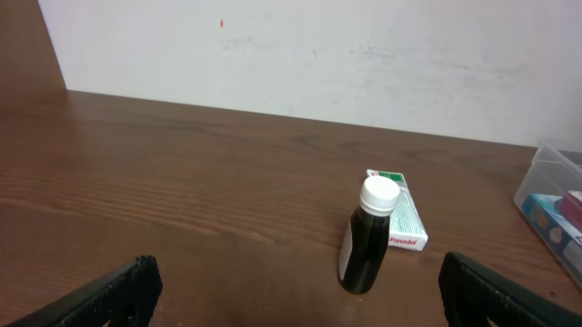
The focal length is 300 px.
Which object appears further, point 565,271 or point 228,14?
point 228,14

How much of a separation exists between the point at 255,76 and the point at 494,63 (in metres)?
0.438

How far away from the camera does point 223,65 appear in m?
0.580

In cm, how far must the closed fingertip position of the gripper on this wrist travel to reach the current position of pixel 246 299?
19.5

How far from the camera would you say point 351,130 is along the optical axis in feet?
1.947

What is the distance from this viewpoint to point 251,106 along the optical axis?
2.035 feet

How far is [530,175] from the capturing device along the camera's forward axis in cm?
39.7

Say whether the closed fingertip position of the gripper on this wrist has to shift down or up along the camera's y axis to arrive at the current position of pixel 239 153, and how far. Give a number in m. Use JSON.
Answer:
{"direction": "up", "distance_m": 0.050}

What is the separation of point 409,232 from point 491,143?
41.1 centimetres

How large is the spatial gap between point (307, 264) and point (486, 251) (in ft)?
0.696

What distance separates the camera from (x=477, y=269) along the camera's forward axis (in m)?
0.078

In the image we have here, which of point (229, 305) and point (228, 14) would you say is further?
point (228, 14)

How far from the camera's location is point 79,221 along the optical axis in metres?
0.326

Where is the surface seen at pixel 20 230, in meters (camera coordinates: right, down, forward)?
(-0.288, 0.070, 0.309)

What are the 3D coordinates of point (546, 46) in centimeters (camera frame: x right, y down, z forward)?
(42.9, -20.0, 49.8)

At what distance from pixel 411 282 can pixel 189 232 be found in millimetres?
239

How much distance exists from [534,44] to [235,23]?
1.699 ft

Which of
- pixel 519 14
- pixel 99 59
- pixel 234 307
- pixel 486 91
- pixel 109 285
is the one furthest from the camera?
pixel 99 59

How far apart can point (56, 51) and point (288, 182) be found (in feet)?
1.895

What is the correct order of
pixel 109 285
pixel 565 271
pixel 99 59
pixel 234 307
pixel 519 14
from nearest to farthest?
pixel 109 285
pixel 234 307
pixel 565 271
pixel 519 14
pixel 99 59

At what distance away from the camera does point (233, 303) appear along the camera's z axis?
10.19 inches

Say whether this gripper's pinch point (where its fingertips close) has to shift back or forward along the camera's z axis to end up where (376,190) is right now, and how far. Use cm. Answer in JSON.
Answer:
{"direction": "forward", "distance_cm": 13.7}

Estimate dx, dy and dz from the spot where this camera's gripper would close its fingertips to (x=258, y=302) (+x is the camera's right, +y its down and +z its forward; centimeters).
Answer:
(-3.0, 8.9, 16.7)

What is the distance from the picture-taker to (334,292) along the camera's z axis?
10.95 inches

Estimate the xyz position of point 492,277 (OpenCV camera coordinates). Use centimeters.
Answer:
(5.0, 2.9, 7.4)

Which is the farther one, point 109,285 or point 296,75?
point 296,75

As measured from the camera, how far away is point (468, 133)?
23.53 inches
